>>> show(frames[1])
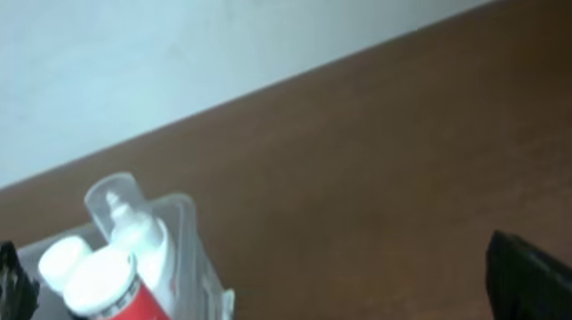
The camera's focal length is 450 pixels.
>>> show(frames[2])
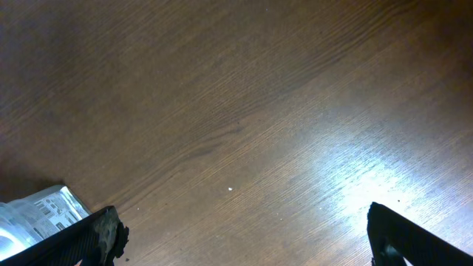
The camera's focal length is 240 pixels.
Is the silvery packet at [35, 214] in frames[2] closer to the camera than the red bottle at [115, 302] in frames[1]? no
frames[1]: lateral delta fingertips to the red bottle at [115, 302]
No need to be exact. left 53 millimetres
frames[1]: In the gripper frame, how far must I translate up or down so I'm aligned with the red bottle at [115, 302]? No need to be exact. down 89 millimetres
